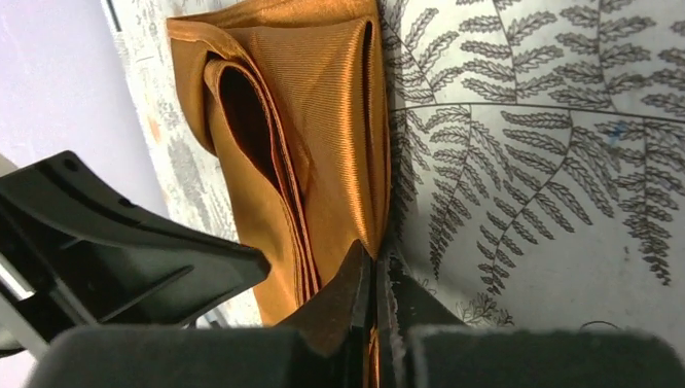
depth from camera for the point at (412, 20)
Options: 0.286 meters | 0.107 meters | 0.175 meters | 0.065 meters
0.107 meters

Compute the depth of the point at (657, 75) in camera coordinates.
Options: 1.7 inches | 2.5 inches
2.5 inches

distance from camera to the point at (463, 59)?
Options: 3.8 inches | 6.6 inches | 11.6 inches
3.8 inches

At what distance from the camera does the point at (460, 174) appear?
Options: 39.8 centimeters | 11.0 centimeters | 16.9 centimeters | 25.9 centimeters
11.0 centimeters

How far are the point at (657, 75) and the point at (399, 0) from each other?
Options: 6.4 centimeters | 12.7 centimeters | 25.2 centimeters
6.4 centimeters

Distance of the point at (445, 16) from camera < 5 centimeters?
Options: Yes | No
No

